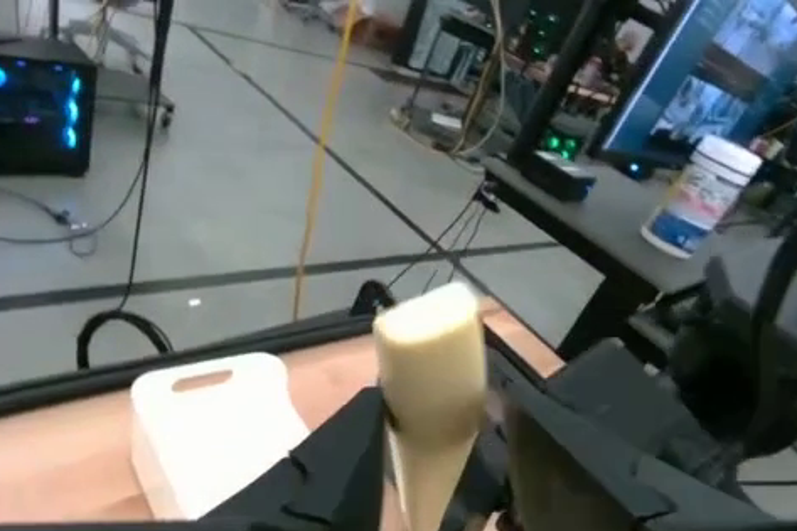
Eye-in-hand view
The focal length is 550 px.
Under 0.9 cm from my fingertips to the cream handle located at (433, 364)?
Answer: no
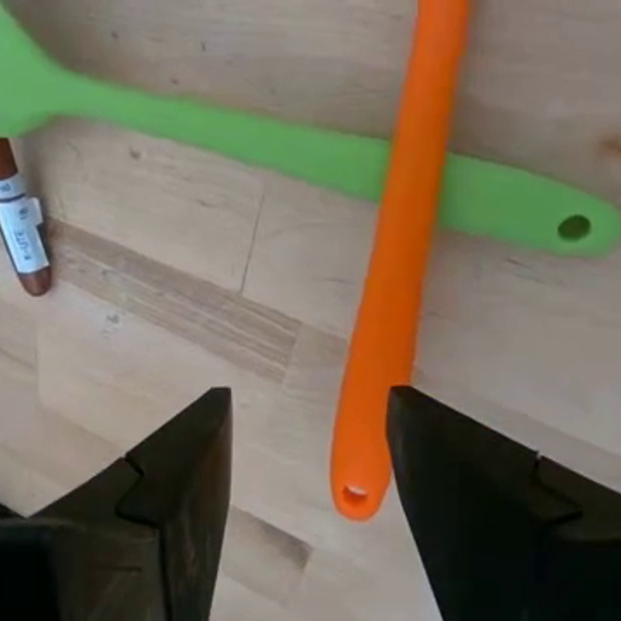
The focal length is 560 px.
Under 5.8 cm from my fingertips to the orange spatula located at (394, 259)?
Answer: yes
